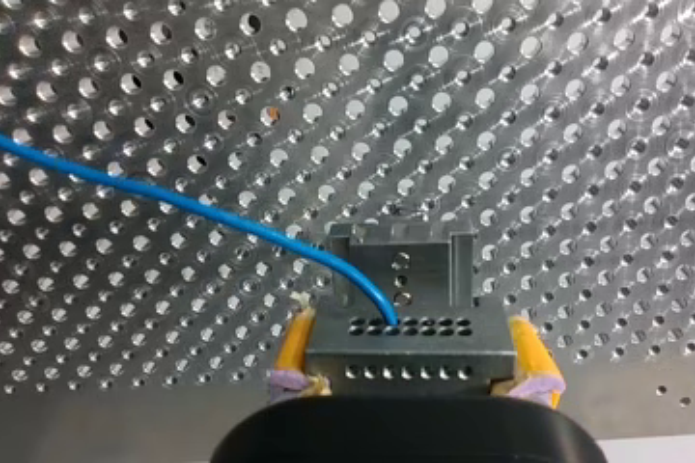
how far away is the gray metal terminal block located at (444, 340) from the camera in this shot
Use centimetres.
11.7
